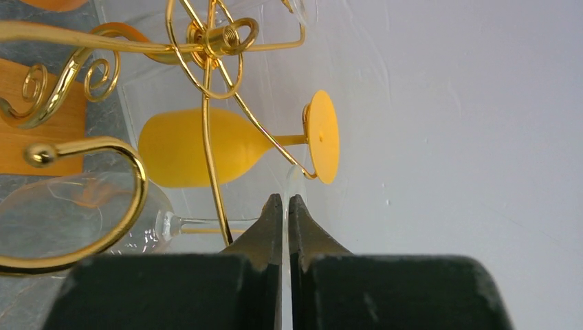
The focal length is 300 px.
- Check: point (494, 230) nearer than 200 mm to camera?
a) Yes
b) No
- b
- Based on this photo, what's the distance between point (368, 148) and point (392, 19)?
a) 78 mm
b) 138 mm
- b
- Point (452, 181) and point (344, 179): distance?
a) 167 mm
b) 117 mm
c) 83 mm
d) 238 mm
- b
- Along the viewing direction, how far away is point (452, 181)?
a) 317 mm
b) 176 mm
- a
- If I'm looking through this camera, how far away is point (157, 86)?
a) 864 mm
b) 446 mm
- b
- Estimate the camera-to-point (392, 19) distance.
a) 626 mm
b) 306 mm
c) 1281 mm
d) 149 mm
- b
